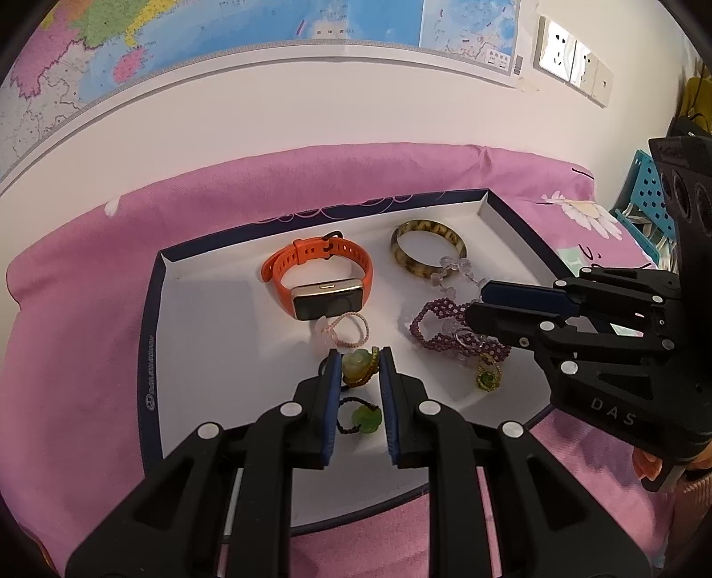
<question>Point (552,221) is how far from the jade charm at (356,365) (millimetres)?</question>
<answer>approximately 310 millimetres</answer>
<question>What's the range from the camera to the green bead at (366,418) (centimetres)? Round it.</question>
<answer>approximately 12 centimetres</answer>
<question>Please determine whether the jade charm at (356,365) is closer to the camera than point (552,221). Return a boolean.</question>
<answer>true</answer>
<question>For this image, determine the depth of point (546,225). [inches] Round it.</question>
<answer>approximately 10 inches</answer>
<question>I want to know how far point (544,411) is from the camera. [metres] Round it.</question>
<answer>approximately 0.11 metres</answer>
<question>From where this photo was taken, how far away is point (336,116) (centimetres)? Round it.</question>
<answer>approximately 23 centimetres</answer>
